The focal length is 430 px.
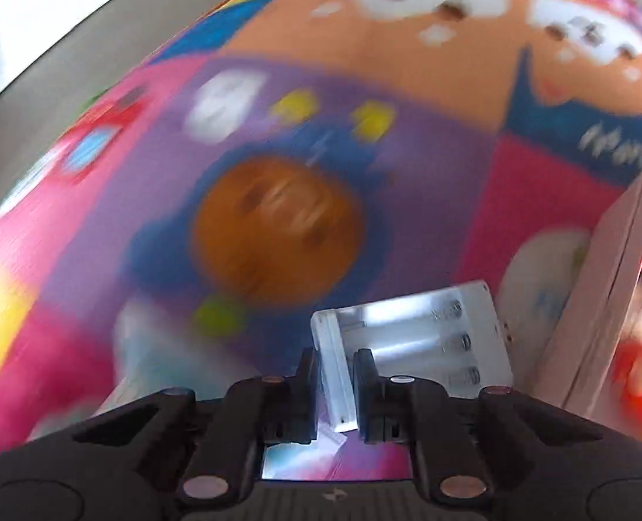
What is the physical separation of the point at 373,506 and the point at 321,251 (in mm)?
162

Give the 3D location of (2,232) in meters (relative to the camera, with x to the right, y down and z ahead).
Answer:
(-0.212, -0.018, 0.232)

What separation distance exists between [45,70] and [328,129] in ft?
4.38

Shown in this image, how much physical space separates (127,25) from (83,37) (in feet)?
0.55

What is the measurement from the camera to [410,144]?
0.23m

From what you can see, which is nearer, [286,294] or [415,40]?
[286,294]

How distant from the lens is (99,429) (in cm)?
7.0

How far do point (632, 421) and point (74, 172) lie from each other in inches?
13.11

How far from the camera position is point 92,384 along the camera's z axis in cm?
18.5

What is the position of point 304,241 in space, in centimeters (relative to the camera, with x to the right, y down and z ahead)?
(-0.8, -0.9, 21.3)

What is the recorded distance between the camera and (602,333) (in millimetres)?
130

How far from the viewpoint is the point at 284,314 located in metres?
0.20

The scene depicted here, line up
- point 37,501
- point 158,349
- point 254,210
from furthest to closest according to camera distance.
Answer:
point 254,210, point 158,349, point 37,501

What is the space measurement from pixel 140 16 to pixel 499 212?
1372 mm

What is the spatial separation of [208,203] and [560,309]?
18.8 centimetres

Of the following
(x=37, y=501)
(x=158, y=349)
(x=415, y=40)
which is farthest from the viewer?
(x=415, y=40)

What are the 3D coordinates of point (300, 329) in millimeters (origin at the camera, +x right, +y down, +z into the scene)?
(-9, 31, 197)

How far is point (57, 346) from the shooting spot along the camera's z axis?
7.56 inches

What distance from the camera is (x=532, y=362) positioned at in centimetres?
18.4

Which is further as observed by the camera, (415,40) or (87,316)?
(415,40)

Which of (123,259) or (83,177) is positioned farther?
(83,177)

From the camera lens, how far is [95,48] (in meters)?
1.10

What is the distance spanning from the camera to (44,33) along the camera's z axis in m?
1.06
